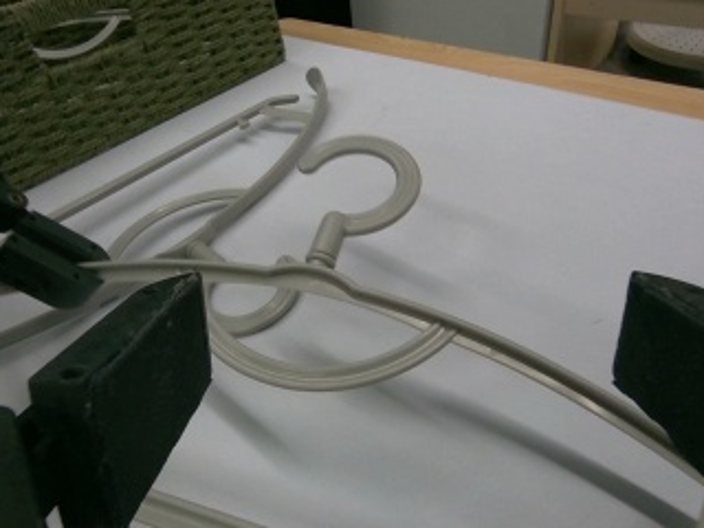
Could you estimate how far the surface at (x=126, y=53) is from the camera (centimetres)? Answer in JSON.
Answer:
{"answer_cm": 40.8}
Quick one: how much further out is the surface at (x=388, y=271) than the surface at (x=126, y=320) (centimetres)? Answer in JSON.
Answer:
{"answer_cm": 19.5}
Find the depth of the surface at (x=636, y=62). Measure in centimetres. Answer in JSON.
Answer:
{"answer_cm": 166.4}
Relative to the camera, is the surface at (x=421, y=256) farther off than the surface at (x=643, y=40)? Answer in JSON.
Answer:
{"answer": false}
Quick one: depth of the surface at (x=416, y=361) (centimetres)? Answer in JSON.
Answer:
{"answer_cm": 21.7}
